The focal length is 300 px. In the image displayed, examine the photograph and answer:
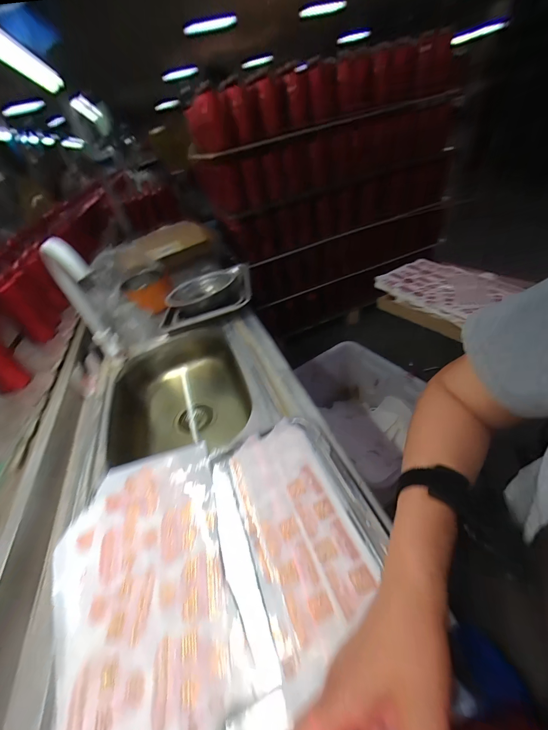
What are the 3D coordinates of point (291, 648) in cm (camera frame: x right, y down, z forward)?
(1.6, 26.7, 27.7)

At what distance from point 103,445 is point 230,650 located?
16.38 inches

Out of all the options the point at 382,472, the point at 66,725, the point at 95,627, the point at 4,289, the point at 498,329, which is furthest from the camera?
the point at 382,472

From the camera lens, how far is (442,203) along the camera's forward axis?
1766 millimetres

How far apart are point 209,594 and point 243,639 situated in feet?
0.20

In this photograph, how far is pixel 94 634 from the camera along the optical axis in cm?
32.9

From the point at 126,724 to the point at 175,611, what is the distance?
0.09 metres

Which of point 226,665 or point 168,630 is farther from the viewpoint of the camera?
point 168,630

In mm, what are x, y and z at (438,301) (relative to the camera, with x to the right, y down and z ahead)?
(600, -232, 1074)

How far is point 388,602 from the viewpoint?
0.684ft

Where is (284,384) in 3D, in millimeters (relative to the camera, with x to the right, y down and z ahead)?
(19, 37, 564)

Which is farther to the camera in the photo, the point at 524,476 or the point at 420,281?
the point at 420,281

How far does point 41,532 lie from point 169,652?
0.32m

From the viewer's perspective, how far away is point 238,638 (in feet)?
1.01

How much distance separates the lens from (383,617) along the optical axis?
7.99 inches

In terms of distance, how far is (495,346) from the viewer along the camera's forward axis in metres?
0.25

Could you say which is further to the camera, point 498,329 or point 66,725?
point 66,725

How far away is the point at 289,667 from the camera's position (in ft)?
0.87

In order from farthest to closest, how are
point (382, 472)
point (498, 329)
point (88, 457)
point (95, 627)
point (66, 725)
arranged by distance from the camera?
point (382, 472) → point (88, 457) → point (95, 627) → point (66, 725) → point (498, 329)

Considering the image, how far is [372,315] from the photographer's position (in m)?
1.85

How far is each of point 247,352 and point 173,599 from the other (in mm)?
448

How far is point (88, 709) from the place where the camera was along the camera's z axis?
0.937 feet

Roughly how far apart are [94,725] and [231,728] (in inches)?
5.29
